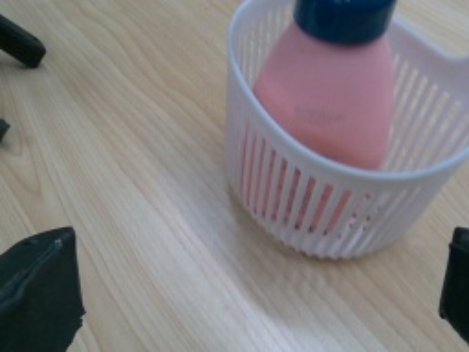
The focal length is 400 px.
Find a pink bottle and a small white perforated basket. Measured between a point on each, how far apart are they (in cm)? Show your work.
Pink bottle: at (323, 85), depth ≈ 16.1 cm
Small white perforated basket: at (345, 208), depth ≈ 17.1 cm
Difference across the image ≈ 5.1 cm
Depth difference = 17.1 − 16.1 = 1.0 cm
Straight-line distance = √(difference across the image² + depth difference²) = √(5.1² + 1.0²) = 5.2 cm
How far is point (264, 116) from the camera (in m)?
0.159
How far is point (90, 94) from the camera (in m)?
0.308
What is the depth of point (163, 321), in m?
0.211
